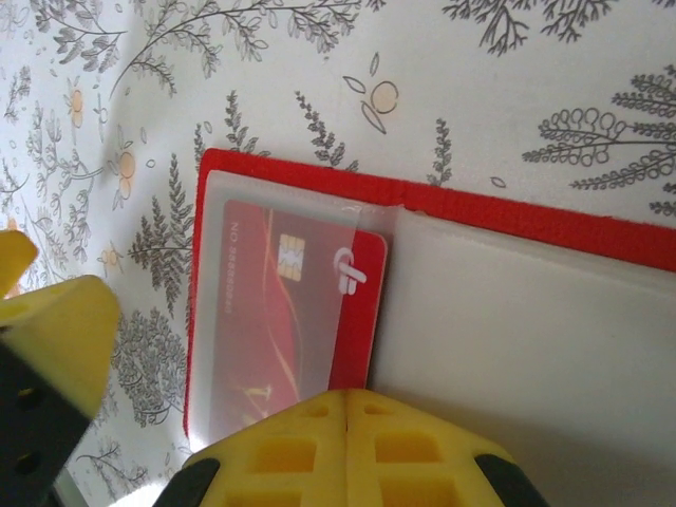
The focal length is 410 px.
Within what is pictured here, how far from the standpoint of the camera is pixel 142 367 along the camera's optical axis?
178 millimetres

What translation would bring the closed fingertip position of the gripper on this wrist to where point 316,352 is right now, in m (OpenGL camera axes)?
(-0.008, 0.010, -0.013)

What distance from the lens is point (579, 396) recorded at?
73 millimetres

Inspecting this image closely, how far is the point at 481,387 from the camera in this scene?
8.4 cm

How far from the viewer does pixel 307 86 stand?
110 millimetres

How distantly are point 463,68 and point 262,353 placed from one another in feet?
0.29

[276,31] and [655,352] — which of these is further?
[276,31]

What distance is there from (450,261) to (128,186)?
0.14m

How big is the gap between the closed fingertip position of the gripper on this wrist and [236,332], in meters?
0.05

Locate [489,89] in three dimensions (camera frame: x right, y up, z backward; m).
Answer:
(0.029, 0.033, -0.081)

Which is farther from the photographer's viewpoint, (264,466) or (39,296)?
(39,296)

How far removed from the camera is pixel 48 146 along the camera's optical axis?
22.4 cm

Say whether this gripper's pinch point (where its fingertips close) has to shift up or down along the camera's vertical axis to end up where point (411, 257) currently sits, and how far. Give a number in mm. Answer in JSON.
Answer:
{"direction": "up", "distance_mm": 35}

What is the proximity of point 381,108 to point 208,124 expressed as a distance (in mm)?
67

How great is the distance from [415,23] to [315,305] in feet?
0.23

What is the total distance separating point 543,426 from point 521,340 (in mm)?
16

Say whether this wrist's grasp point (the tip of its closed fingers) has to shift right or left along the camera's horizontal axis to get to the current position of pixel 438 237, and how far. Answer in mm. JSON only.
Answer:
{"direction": "right", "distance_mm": 19}

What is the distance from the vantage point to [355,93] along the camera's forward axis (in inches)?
3.96

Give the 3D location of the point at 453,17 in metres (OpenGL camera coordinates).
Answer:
(0.023, 0.049, -0.084)

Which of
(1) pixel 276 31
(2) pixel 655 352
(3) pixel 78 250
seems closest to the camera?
(2) pixel 655 352

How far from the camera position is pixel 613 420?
0.229 feet

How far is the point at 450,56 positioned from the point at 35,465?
14.1 centimetres

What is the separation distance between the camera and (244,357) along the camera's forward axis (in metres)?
0.12

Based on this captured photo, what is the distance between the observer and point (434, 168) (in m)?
0.09

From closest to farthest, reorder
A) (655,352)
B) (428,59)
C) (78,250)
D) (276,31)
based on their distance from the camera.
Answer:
1. (655,352)
2. (428,59)
3. (276,31)
4. (78,250)

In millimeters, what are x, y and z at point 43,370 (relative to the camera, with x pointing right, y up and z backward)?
(-76, -30, -104)
